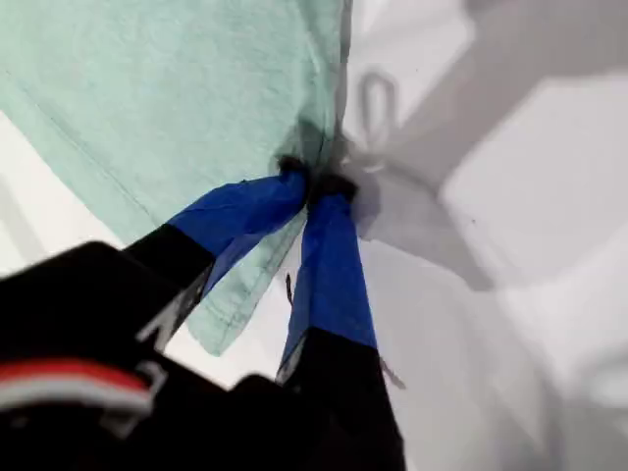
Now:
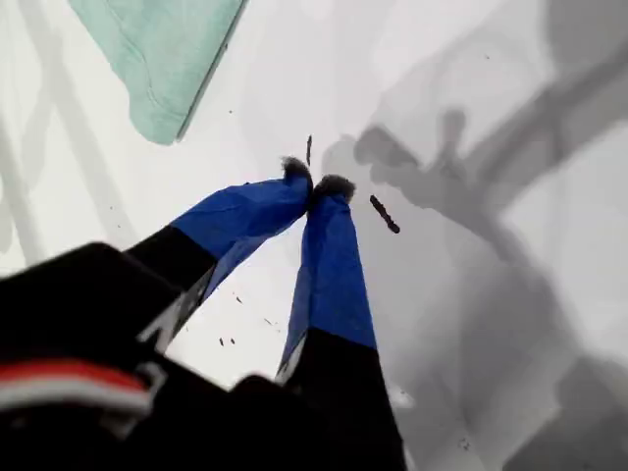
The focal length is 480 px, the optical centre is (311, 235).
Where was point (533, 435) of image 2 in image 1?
out of view
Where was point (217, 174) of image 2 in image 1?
[224, 345]
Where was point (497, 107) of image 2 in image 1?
[513, 327]
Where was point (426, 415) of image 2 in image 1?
out of view
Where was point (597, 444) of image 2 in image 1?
out of view
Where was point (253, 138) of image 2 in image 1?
[259, 318]
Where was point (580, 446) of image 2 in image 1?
out of view
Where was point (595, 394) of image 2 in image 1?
out of view
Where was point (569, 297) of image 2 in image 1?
out of view
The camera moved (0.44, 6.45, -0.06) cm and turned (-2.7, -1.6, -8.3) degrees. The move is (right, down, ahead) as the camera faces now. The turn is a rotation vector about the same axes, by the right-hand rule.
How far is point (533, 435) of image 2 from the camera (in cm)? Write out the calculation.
In image 1: out of view, so can't triangulate
Estimated depth ~ 15.0 cm
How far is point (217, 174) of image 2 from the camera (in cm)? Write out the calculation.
In image 1: (224, 345)
Lens distortion: small
Corrected for the turn = (224, 345) rotated by (2.7, 1.6, 8.3) degrees = (225, 309)
Parallax in y = 309 - 174 = 135 px
Pixels from centre = 309 - 235 = 74 px
Depth = (focal length * move down - pixels from centre * move ahead) / parallax = (480 * 6.45 - 74 * (-0.06)) / 135 = (3096 - (-4.44)) / 135 = 3100.44 / 135 = 23.0 cm
